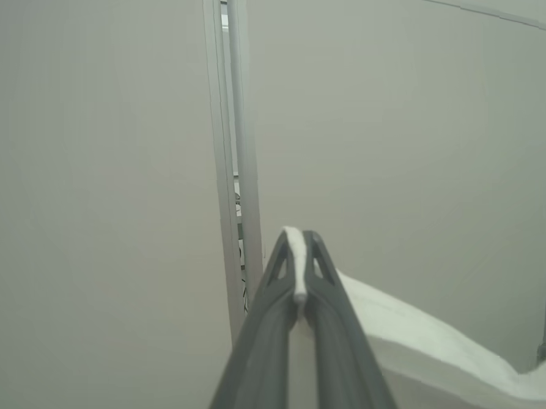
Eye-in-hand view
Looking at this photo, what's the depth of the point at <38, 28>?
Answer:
48.1 centimeters
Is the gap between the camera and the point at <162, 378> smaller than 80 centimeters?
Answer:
yes
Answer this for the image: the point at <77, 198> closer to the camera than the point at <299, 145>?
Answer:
yes
